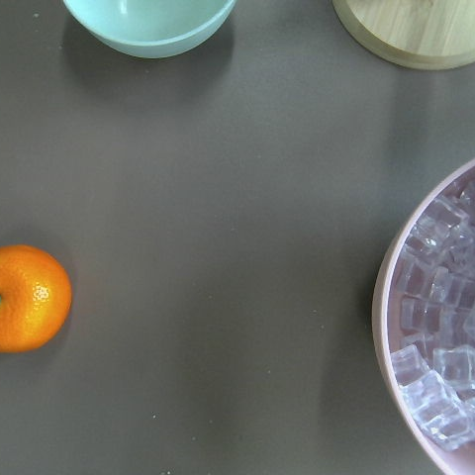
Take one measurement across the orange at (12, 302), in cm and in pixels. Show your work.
Real size ≈ 7.0 cm
Edge pixels: (12, 245), (12, 351)
Apparent size = 351 − 245 = 106 px
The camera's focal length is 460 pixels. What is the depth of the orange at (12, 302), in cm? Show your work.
Distance = focal length × real size / apparent size = 460 × 7.0 / 106 = 30.4 cm
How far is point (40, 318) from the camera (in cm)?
29.6
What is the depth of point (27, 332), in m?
0.293
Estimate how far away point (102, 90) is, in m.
0.361
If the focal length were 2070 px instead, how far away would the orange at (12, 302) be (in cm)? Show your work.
Distance = focal length × real size / apparent size = 2070 × 7.0 / 106 = 136.7 cm
